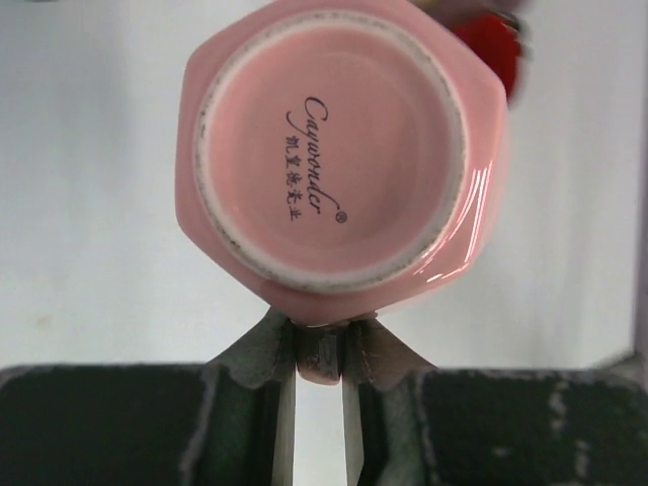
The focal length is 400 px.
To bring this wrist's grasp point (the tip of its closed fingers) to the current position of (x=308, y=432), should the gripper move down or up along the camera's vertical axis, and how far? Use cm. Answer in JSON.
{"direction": "down", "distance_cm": 17.3}

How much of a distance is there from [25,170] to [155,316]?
136mm

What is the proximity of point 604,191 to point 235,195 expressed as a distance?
778 mm

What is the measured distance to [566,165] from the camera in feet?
1.98

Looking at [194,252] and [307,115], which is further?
[194,252]

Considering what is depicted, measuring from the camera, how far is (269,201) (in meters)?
0.08

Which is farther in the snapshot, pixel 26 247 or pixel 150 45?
pixel 150 45

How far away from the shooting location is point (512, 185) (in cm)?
53.9

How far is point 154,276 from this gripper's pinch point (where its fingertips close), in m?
0.21

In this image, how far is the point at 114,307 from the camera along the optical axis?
30.1cm

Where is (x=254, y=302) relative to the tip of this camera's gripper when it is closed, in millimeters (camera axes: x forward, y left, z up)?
(211, 64, -33)

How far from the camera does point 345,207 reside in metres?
0.08

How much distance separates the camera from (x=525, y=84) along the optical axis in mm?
534

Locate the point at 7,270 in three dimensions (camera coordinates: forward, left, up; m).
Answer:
(0.265, 0.217, -0.017)

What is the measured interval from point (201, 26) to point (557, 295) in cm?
61.4

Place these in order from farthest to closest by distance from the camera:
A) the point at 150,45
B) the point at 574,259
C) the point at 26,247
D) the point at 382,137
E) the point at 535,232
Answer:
the point at 574,259 > the point at 535,232 > the point at 150,45 > the point at 26,247 > the point at 382,137

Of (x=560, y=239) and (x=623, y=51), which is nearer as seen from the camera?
(x=560, y=239)

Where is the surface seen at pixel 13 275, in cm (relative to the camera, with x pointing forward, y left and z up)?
(26.7, 21.4, -2.0)

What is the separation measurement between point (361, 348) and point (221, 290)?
0.28m

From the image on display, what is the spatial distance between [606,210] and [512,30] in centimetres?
45.4

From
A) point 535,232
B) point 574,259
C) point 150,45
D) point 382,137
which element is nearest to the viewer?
point 382,137

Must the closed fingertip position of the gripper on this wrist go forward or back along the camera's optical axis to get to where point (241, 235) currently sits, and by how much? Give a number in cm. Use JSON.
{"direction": "back", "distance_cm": 7.2}

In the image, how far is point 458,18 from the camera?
36.7 centimetres

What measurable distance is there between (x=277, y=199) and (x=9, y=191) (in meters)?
0.27

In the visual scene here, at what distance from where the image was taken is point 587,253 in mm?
661

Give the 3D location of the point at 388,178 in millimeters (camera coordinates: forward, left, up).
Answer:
(77, -12, 13)

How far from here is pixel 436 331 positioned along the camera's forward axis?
487 mm
